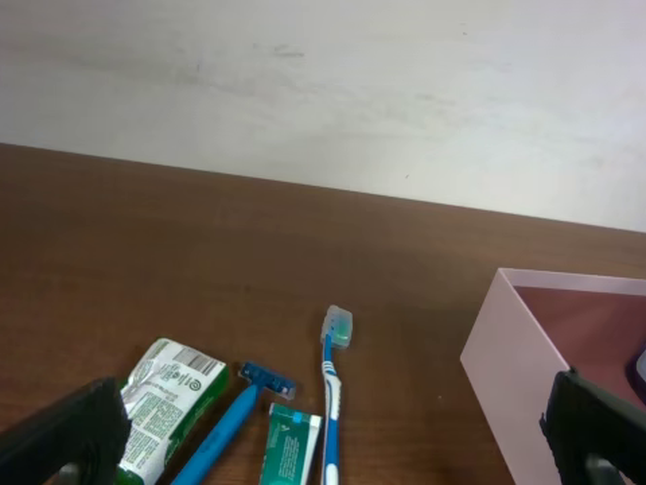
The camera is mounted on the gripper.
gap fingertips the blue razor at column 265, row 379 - 21.9 cm
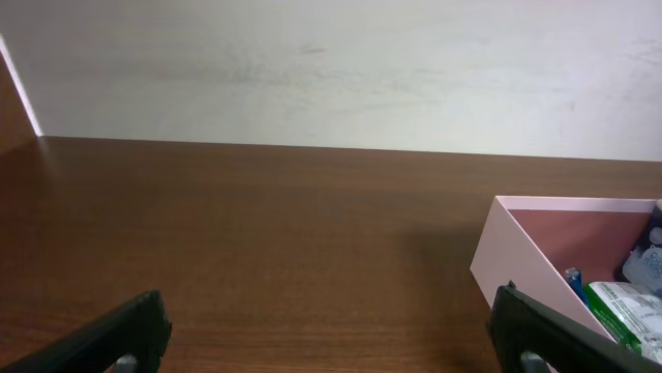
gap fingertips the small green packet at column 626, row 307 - 31.9 cm
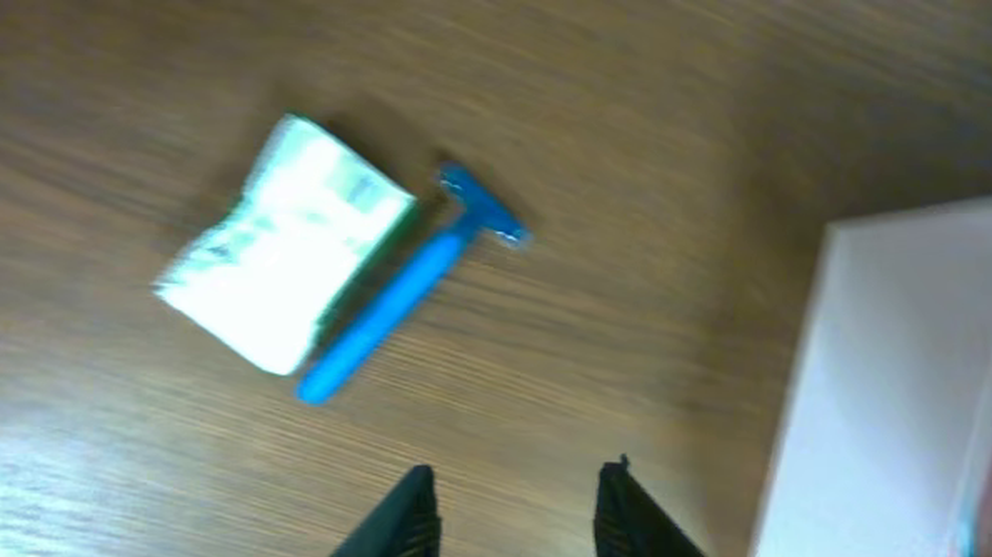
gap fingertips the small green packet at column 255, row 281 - 14.5 cm
